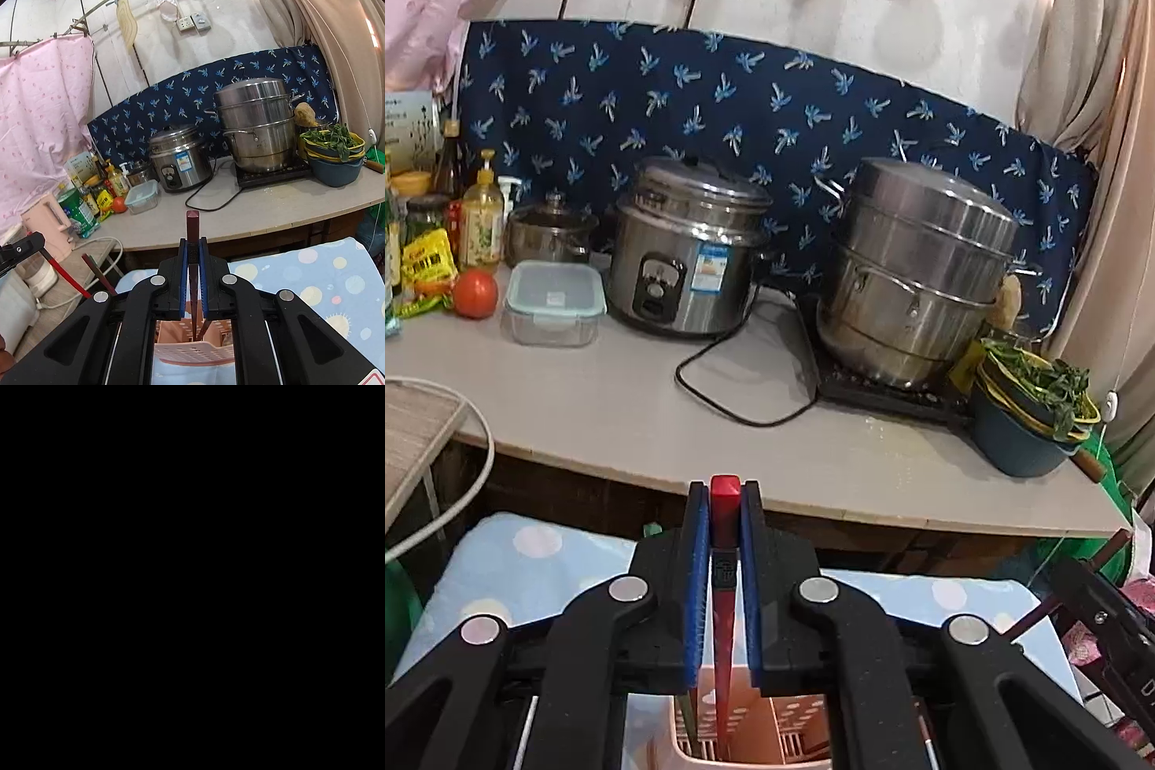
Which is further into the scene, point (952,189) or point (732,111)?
Point (732,111).
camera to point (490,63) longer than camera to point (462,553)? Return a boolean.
True
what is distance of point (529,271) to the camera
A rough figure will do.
Around 69 cm.
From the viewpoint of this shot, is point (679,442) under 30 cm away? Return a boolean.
False
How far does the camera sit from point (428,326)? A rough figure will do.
Around 59 cm.
